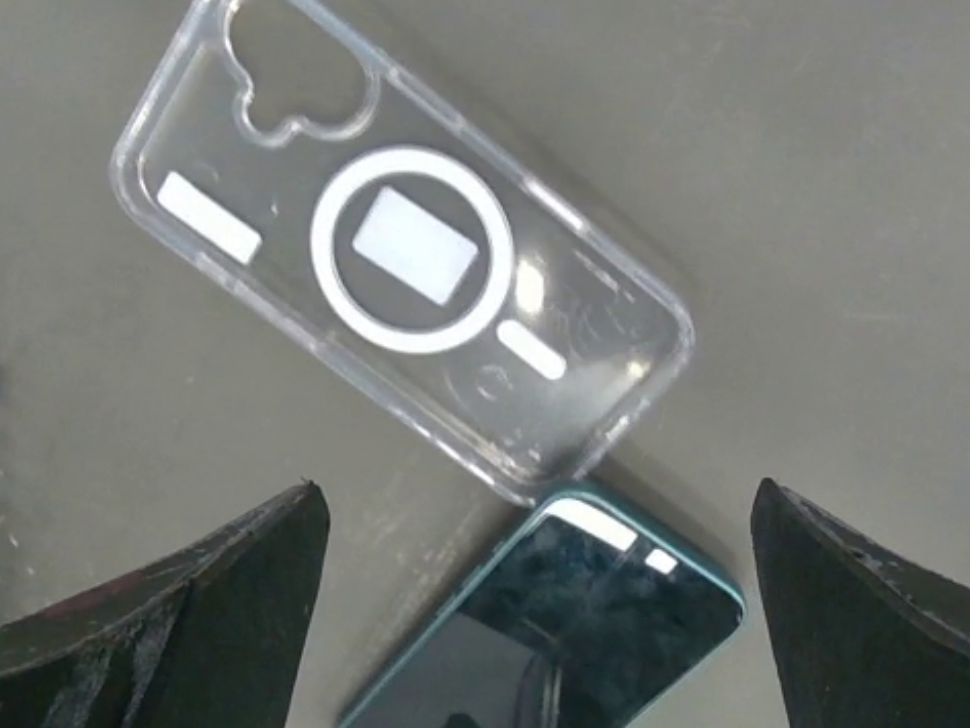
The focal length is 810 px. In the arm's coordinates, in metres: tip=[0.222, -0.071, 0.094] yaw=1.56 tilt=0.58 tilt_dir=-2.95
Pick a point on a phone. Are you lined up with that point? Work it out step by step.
Phone: at (593, 610)
Going straight down, the gripper lands at: (581, 376)
Error right in the picture ≈ 0.006 m
Error up in the picture ≈ -0.071 m
Picture right, in the arm's axes = (cos(yaw), sin(yaw)) = (cos(1.56), sin(1.56)) = (0.011, 1.000)
Picture up, in the arm's axes = (-sin(yaw), cos(yaw)) = (-1.000, 0.011)
Move = error right · picture right + error up · picture up = 0.006 · (0.011, 1.000) + (-0.071) · (-1.000, 0.011) = (0.071, 0.005) m
New position = tip + move = (0.222, -0.071) + (0.071, 0.005) = (0.293, -0.066) m
Length of the move = √(0.071² + 0.005²) = 0.071 m
Lined up (within 0.02 m)? 0.071 ≥ 0.02, so no
